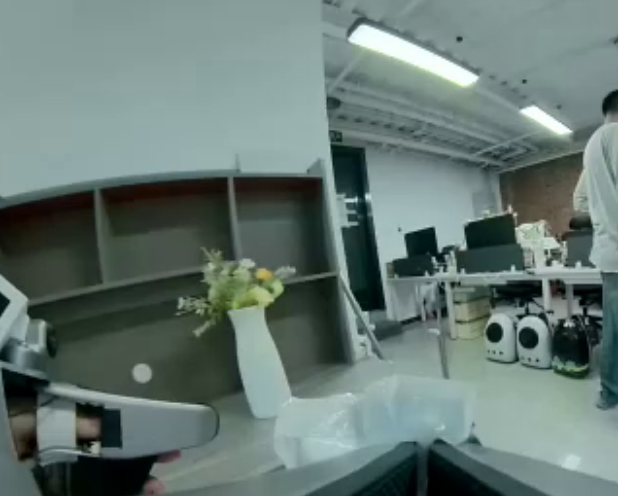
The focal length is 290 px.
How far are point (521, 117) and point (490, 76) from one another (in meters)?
1.247

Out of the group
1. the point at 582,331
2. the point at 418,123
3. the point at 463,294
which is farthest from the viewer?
the point at 418,123

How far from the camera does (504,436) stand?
1.083 m

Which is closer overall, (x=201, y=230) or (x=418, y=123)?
(x=201, y=230)

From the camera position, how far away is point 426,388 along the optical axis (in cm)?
9.7

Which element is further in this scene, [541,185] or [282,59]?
[541,185]

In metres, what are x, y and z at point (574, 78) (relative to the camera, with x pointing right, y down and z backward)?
(2.831, -2.221, -2.360)

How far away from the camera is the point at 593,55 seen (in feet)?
6.241

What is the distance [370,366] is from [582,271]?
1980 mm

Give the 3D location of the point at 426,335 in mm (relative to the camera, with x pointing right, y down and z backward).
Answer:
(1415, 1076, -3309)

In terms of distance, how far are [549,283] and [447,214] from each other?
2.994 meters

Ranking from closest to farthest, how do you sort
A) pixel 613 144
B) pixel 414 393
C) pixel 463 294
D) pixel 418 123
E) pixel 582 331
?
pixel 414 393, pixel 613 144, pixel 582 331, pixel 463 294, pixel 418 123

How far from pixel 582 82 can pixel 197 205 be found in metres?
4.220

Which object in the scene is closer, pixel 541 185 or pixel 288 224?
pixel 288 224

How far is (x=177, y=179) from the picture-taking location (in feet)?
2.486

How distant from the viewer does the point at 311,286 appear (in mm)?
956

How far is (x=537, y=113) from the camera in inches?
108.37

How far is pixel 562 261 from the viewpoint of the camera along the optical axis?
190.1 centimetres

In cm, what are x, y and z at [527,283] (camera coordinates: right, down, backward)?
(239.8, 32.3, -263.6)

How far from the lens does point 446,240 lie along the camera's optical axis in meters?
4.602

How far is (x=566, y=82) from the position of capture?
8.148ft

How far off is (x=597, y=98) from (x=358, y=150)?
11.455 feet

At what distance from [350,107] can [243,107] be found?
3147 mm
